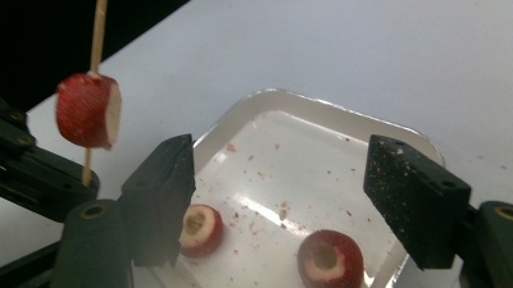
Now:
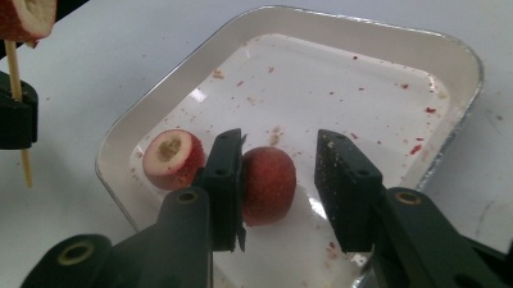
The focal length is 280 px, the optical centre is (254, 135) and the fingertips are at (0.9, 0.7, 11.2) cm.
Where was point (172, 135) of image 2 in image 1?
[197, 209]
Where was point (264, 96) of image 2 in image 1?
[272, 172]
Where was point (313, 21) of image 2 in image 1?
[311, 106]
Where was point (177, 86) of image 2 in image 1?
[196, 159]
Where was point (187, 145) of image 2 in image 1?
[211, 220]
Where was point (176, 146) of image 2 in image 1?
[200, 219]
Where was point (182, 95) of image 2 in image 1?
[200, 166]
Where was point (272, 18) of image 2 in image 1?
[276, 99]
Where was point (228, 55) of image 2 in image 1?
[239, 129]
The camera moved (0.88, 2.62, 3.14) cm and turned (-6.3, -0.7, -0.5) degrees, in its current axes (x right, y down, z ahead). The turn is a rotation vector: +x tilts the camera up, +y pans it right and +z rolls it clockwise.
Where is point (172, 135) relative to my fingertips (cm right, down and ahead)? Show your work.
In image 1: (197, 209)
Lens distortion: small
With the camera's turn undone = (197, 209) rotated by (6.3, 0.7, 0.5) degrees = (201, 176)
Shift in y = 176 - 135 = 41 px
Pixels from centre = 176 - 135 = 41 px
Depth = (focal length * move down - pixels from centre * move ahead) / shift = (280 * 2.62 - 41 * 3.14) / 41 = (733.6 - 128.74) / 41 = 604.86 / 41 = 14.8 cm
Right of the camera = (x - centre x) * depth / focal length = (172 - 254) * 14.8 / 280 = -4.3 cm
Down from the camera = (y - centre y) * depth / focal length = (135 - 135) * 14.8 / 280 = 0.0 cm
Offset = (right, down, depth) - fingertips = (-4.3, 0.0, 14.8) - (0.9, 0.7, 11.2) = (-5.2, -0.7, 3.6) cm
Between the fingers? no
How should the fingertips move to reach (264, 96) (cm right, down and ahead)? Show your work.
In image 1: (272, 172)
Lens distortion: small
With the camera's turn undone = (272, 172) rotated by (6.3, 0.7, 0.5) degrees = (275, 141)
Shift in y = 141 - 96 = 45 px
Pixels from centre = 141 - 135 = 6 px
Depth = (focal length * move down - pixels from centre * move ahead) / shift = (280 * 2.62 - 6 * 3.14) / 45 = (733.6 - 18.84) / 45 = 714.76 / 45 = 15.9 cm
Right of the camera = (x - centre x) * depth / focal length = (264 - 254) * 15.9 / 280 = 0.6 cm
Down from the camera = (y - centre y) * depth / focal length = (96 - 135) * 15.9 / 280 = -2.2 cm
Offset = (right, down, depth) - fingertips = (0.6, -2.2, 15.9) - (0.9, 0.7, 11.2) = (-0.3, -2.9, 4.7) cm
Between the fingers? no
